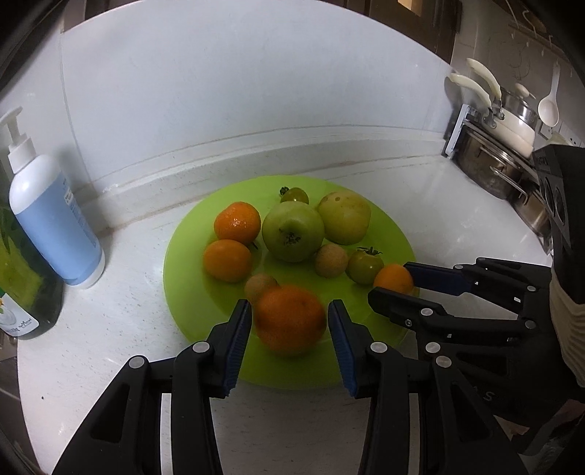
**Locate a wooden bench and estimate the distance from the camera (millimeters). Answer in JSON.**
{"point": null, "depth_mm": null}

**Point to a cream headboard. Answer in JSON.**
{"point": null}

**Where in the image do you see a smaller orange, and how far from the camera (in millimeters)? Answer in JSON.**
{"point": [393, 280], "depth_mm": 146}

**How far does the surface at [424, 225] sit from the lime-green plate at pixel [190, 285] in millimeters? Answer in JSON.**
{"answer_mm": 273}

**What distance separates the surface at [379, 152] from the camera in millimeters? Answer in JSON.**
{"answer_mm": 351}

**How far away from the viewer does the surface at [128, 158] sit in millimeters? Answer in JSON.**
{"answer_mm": 181}

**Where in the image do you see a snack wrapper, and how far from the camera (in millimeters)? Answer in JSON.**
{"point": null, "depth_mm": null}

